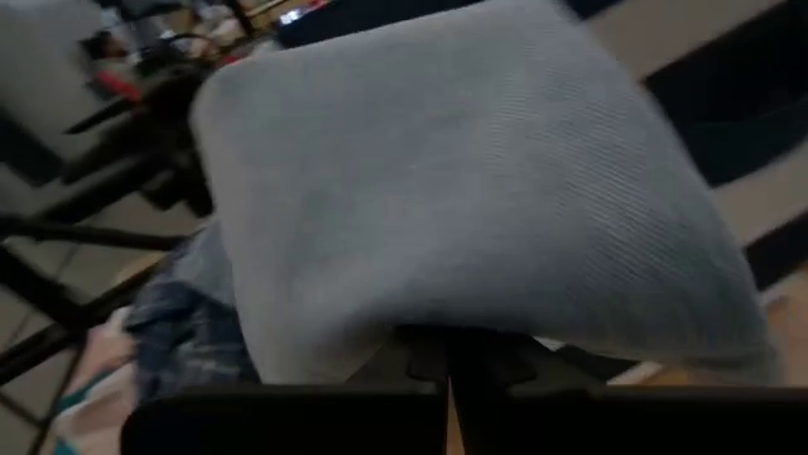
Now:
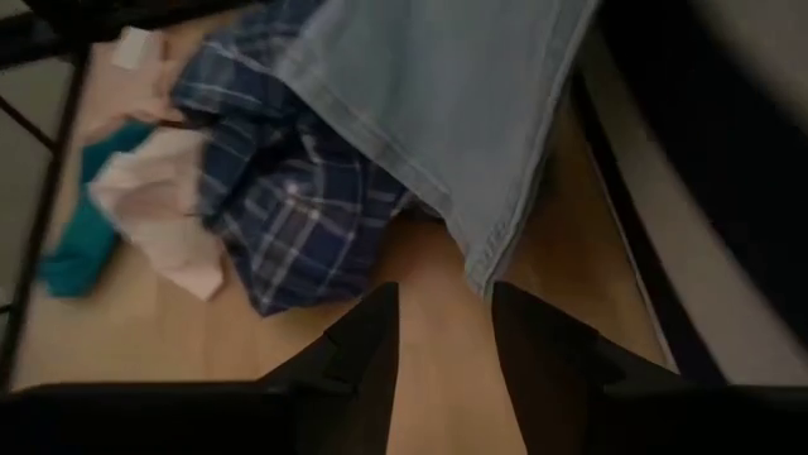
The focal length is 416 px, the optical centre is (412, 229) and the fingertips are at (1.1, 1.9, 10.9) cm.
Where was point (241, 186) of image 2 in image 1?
[162, 365]
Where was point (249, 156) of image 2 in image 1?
[168, 345]
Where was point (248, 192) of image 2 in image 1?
[166, 369]
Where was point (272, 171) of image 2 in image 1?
[177, 344]
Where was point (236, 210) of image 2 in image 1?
[160, 387]
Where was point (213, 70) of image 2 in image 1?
[148, 295]
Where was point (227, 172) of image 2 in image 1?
[152, 360]
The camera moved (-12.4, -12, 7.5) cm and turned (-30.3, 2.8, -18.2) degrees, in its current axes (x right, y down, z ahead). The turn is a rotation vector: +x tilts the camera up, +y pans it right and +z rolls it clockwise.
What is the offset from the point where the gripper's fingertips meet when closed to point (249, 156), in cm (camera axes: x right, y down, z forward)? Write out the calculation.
Same point in image 1: (168, 345)
Lens distortion: small
Without the rotation = (168, 345) rotated by (30.3, -2.8, 18.2) degrees = (138, 30)
Shift in y = 30 - 156 = -126 px
Pixels from centre = 30 - 229 = -199 px
Depth = (focal length * move down - pixels from centre * move ahead) / shift = (416 * (-12) - (-199) * 7.5) / (-126) = (-4992 - (-1492.5)) / (-126) = -3499.5 / (-126) = 27.8 cm
Right of the camera = (x - centre x) * depth / focal length = (249 - 412) * 27.8 / 416 = -10.9 cm
Down from the camera = (y - centre y) * depth / focal length = (156 - 229) * 27.8 / 416 = -4.9 cm
Offset = (right, down, depth) - fingertips = (-10.9, -4.9, 27.8) - (1.1, 1.9, 10.9) = (-12.0, -6.8, 16.9) cm
Between the fingers? no
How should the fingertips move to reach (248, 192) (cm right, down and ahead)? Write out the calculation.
Same point in image 1: (166, 369)
Lens distortion: small
Without the rotation = (166, 369) rotated by (30.3, -2.8, 18.2) degrees = (137, 55)
Shift in y = 55 - 192 = -137 px
Pixels from centre = 55 - 229 = -174 px
Depth = (focal length * move down - pixels from centre * move ahead) / shift = (416 * (-12) - (-174) * 7.5) / (-137) = (-4992 - (-1305)) / (-137) = -3687 / (-137) = 26.9 cm
Right of the camera = (x - centre x) * depth / focal length = (248 - 412) * 26.9 / 416 = -10.6 cm
Down from the camera = (y - centre y) * depth / focal length = (192 - 229) * 26.9 / 416 = -2.4 cm
Offset = (right, down, depth) - fingertips = (-10.6, -2.4, 26.9) - (1.1, 1.9, 10.9) = (-11.7, -4.3, 16.0) cm
Between the fingers? no
